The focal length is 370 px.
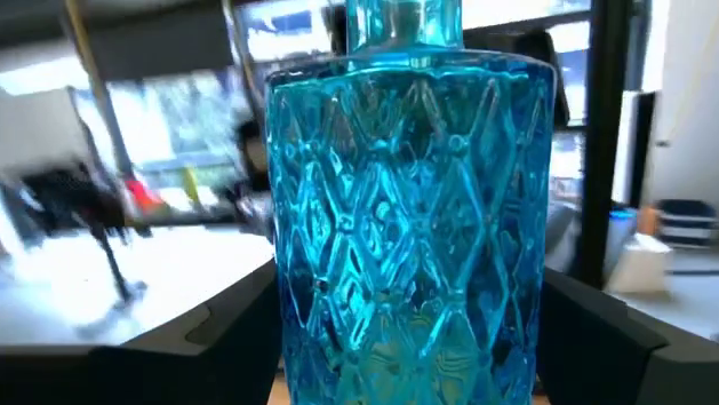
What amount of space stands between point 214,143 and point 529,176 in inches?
134.47

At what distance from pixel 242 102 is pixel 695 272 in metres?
3.31

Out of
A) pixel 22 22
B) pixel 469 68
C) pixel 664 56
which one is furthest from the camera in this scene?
pixel 22 22

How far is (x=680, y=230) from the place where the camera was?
2304 millimetres

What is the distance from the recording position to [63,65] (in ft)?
9.56

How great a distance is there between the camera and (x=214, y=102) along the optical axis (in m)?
3.09

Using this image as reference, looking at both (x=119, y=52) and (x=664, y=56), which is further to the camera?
(x=119, y=52)

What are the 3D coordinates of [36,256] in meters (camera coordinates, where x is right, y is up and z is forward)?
(-3.243, -0.545, 3.723)

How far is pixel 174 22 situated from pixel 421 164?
3.39 metres

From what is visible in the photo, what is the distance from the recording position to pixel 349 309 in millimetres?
74

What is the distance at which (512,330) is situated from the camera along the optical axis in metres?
0.08

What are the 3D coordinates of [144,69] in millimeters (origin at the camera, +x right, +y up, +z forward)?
(-1716, 1063, 2977)

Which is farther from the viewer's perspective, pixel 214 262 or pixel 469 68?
pixel 214 262

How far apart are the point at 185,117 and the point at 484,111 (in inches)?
138.65

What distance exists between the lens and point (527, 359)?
80 mm

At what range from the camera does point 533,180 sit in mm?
73

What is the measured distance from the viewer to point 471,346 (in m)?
0.07

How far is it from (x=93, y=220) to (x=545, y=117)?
2.49m

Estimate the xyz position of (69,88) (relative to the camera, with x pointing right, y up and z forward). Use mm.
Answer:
(-2295, 899, 2949)

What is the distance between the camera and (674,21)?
7.057 ft

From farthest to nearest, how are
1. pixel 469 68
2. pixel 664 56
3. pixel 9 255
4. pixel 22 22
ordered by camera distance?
pixel 9 255
pixel 22 22
pixel 664 56
pixel 469 68

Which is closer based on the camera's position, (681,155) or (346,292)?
(346,292)

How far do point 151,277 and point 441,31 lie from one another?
3558 millimetres
